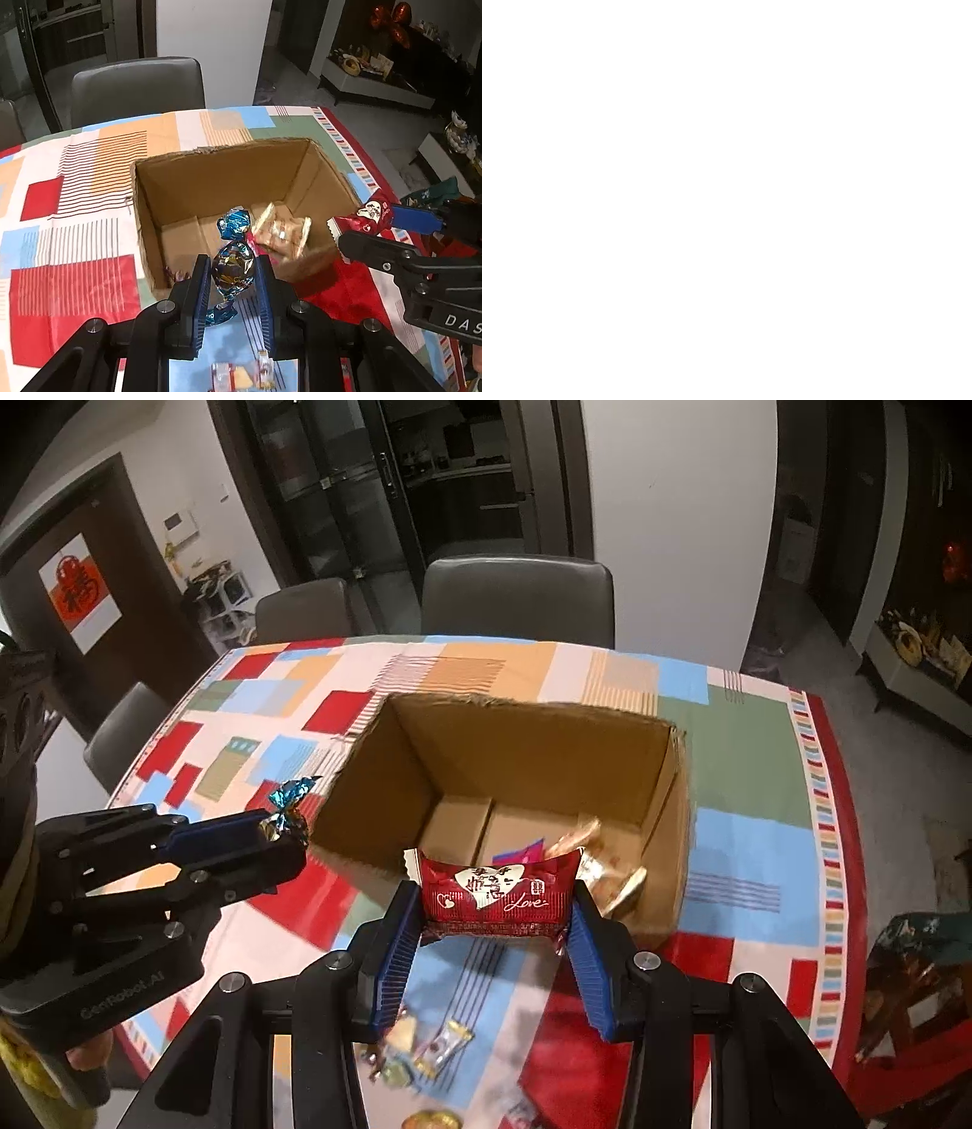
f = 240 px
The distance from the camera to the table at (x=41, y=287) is 10.2in.
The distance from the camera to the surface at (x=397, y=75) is 86.4in.
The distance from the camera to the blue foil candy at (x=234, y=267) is 4.4in.
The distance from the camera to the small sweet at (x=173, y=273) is 12.3in.
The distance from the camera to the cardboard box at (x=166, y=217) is 13.4in.
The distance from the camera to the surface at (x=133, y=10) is 34.1in.
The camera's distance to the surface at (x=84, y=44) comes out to 81.7in.
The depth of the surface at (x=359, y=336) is 2.5in.
